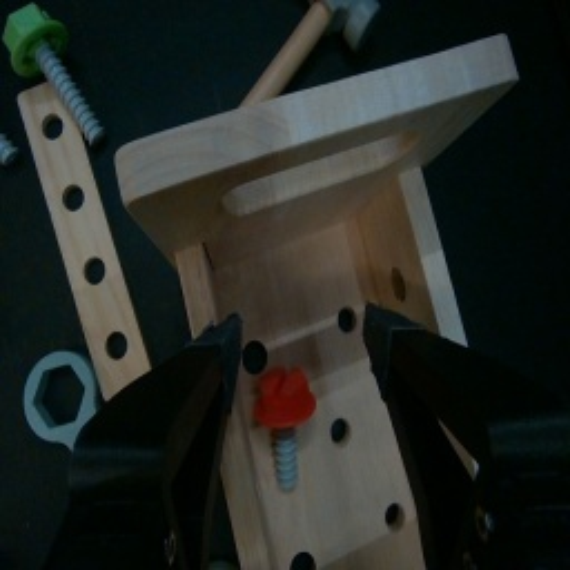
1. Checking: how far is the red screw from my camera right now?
Roughly 16.8 cm
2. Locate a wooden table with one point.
The camera can't see the wooden table from here.
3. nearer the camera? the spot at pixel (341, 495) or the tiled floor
I don't see a tiled floor.
